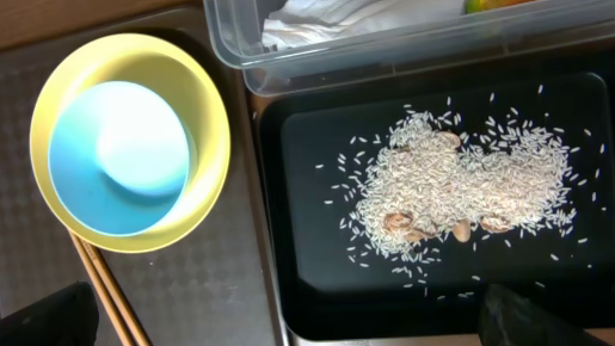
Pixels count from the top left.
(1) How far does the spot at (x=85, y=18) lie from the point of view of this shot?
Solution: 34.1 cm.
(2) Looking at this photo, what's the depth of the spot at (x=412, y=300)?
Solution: 32.2 cm.
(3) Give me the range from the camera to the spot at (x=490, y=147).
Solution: 30.9 cm.
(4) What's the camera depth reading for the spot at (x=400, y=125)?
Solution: 31.6 cm.
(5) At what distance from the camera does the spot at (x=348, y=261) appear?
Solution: 32.6 cm.
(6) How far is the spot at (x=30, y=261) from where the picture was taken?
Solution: 35.5 cm.
